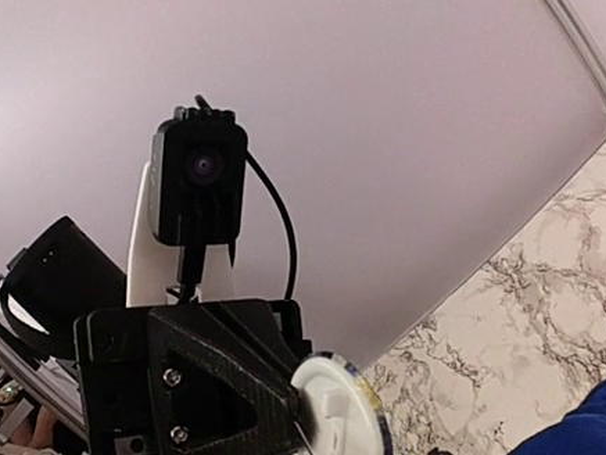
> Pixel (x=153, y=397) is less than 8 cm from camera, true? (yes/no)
No.
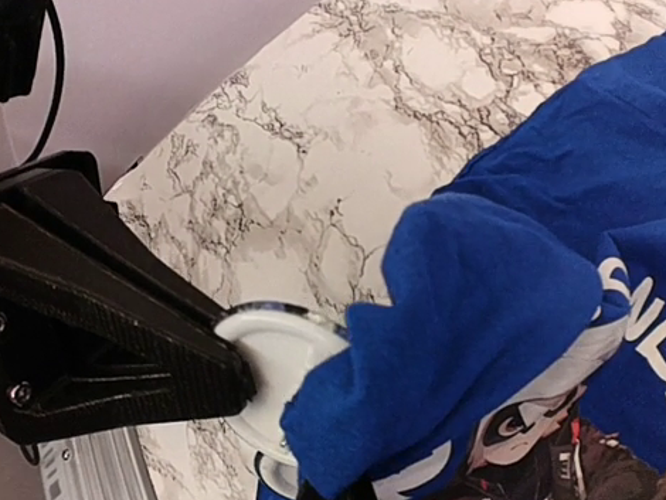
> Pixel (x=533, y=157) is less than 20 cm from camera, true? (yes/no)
No.
